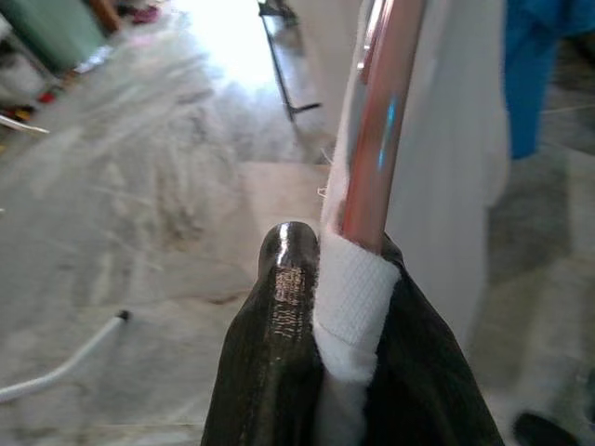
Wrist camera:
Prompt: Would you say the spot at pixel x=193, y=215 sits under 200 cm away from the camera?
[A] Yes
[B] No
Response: A

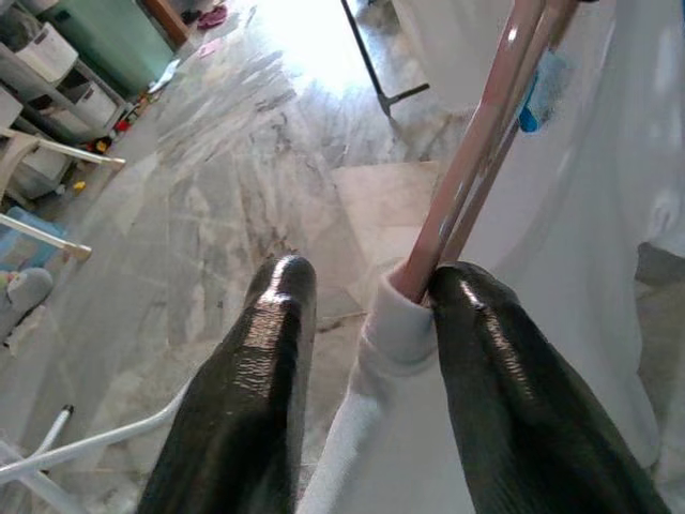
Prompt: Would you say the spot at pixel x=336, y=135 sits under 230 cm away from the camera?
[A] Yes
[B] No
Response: A

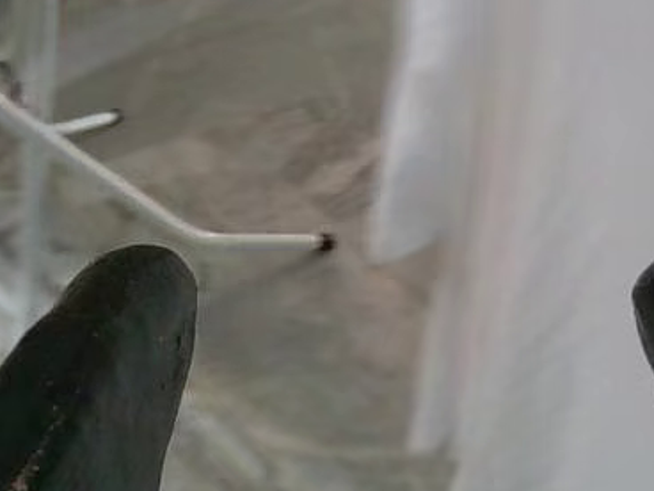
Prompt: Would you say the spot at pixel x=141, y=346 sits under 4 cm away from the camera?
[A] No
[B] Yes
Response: A

